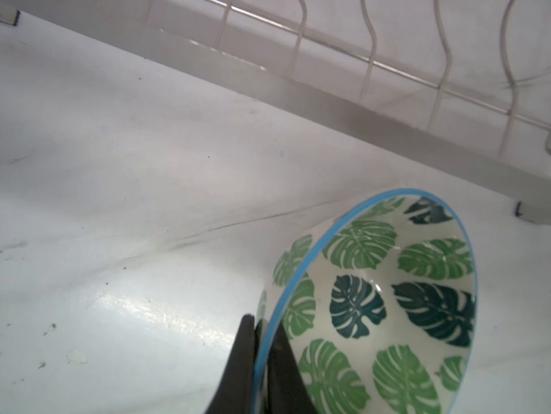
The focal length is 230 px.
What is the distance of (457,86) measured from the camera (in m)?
0.162

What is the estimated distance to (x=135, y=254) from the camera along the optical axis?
0.489ft

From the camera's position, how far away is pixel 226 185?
0.153m

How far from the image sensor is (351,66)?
0.156 metres

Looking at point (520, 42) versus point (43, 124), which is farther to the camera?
point (520, 42)

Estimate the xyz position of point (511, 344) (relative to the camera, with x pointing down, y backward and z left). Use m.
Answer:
(0.089, -0.176, -0.162)

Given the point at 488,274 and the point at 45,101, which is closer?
the point at 45,101

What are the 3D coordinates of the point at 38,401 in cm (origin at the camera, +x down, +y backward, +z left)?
(12.0, -14.6, 15.7)

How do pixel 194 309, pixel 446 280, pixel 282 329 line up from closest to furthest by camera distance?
pixel 282 329 → pixel 446 280 → pixel 194 309

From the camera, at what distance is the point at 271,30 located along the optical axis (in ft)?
0.494

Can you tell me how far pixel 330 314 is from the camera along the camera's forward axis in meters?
0.134

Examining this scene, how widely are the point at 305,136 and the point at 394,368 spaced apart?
133 millimetres

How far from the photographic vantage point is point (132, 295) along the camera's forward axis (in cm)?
15.0

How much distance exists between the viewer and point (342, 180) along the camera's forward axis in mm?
160

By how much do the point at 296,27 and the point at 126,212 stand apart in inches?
6.36

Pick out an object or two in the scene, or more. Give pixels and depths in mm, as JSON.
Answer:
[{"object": "green-leaf bowl", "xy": [384, 305], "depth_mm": 139}]

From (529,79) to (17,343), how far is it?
0.381m

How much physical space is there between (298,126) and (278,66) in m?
0.040
